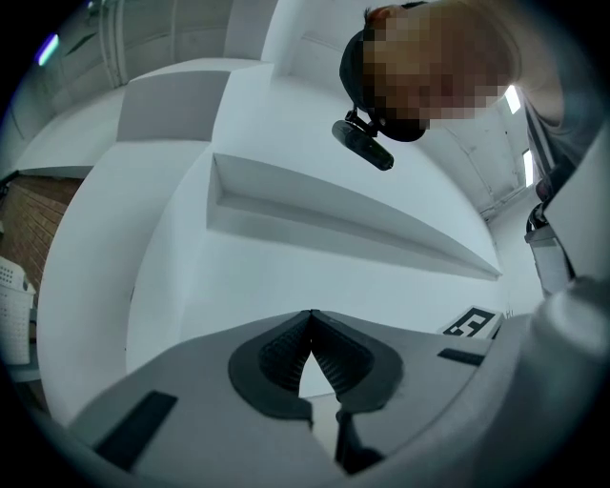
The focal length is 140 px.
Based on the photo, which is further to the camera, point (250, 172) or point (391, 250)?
point (391, 250)

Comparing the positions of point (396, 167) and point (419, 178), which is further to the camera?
point (419, 178)

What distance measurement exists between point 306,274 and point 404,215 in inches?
16.76

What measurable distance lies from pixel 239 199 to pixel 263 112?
1.206ft

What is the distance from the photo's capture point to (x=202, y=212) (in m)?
0.33

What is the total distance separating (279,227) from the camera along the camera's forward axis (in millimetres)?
455

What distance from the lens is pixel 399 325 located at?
47.0 centimetres

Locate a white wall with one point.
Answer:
(172, 285)

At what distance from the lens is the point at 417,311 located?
52.6 cm

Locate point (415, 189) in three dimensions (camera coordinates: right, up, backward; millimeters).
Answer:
(546, 269, -605)

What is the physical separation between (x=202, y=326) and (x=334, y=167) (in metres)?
0.58

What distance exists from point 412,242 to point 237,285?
0.81 meters

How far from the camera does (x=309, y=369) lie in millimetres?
324

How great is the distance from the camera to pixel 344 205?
47.0 centimetres

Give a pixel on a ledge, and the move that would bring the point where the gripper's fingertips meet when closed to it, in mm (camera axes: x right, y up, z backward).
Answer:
[334,214], offset (94, 156, -419)

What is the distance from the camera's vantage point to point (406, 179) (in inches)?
23.84

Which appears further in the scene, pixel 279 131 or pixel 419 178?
pixel 419 178

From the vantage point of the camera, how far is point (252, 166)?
34.0 cm

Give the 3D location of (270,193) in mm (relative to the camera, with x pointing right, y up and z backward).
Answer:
(-117, 157, -437)
